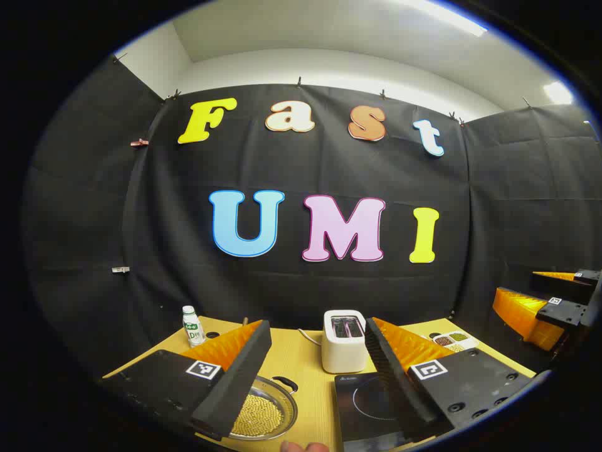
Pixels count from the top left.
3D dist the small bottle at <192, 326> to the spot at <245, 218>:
20.9 inches
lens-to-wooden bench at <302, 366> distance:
18.3 inches
